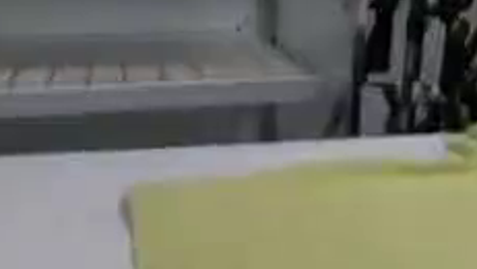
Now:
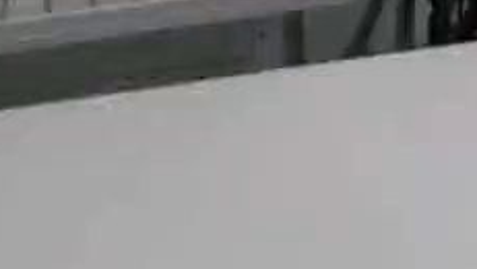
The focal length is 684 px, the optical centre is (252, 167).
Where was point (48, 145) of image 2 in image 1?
[34, 182]
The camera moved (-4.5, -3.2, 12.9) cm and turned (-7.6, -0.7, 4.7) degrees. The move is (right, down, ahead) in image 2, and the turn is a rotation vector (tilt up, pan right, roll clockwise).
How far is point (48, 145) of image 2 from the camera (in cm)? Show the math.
Match in image 1: (34, 182)
Lens distortion: small
Without the rotation = (34, 182) rotated by (7.6, 0.7, -4.7) degrees = (41, 109)
Parallax in y = 109 - 145 = -36 px
Pixels from centre = 109 - 167 = -58 px
Depth = (focal length × move down - pixels from centre × move ahead) / parallax = (684 × (-3.2) - (-58) × 12.9) / (-36) = (-2188.8 - (-748.2)) / (-36) = -1440.6 / (-36) = 40.0 cm
